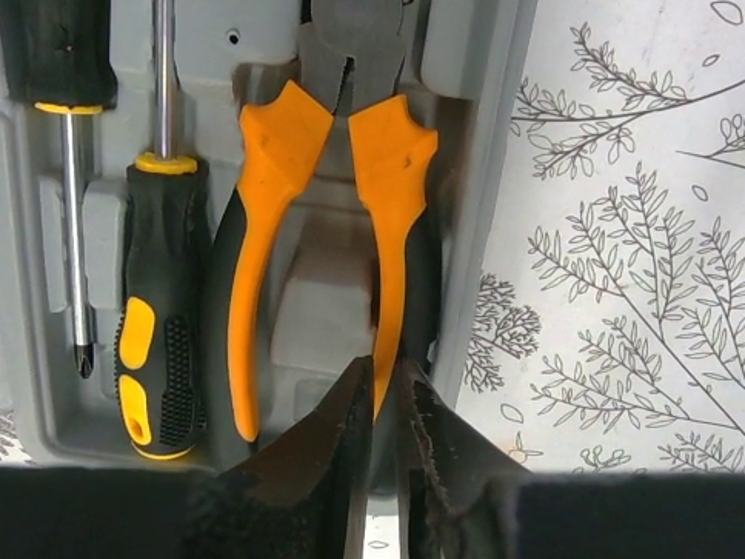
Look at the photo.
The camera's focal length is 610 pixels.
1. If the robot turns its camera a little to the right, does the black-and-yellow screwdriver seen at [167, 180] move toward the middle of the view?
No
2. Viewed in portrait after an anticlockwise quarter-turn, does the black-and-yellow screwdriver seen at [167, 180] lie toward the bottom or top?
Bottom
